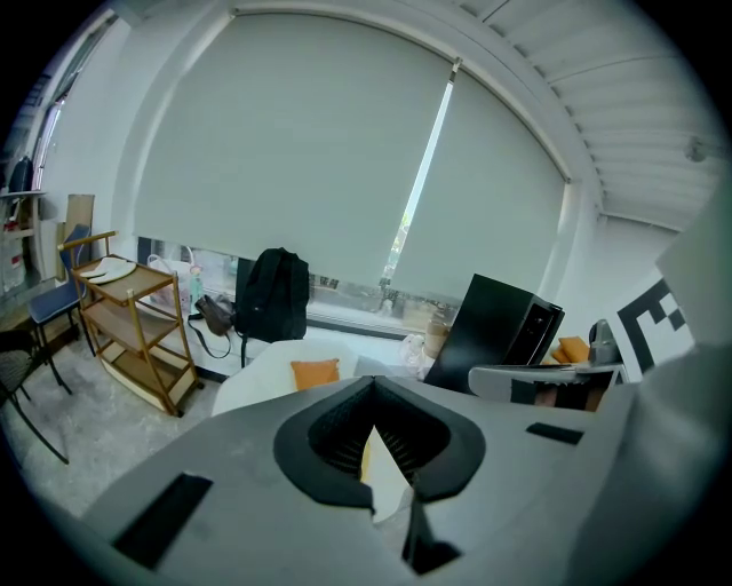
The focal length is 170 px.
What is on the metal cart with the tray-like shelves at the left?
The cart at the left looks wooden rather than metal, and a white item is lying on its top shelf.
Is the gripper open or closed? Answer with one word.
Open
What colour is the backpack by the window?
The backpack by the window is black.
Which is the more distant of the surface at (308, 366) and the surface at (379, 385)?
That's the surface at (308, 366).
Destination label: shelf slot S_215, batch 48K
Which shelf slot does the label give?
The label gives shelf slot S_215.
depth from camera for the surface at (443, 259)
105.4 centimetres from the camera.
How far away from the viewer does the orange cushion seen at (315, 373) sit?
62.6 centimetres or so.
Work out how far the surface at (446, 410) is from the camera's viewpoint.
It's about 6.4 centimetres away.
